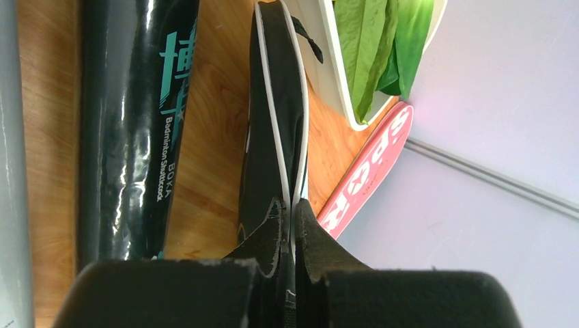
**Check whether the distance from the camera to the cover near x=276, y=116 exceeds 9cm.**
yes

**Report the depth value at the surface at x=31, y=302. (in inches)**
7.6in

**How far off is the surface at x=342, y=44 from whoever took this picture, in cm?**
32.9cm

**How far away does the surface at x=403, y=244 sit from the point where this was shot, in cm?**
83.4cm

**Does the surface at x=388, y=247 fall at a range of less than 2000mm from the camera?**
yes

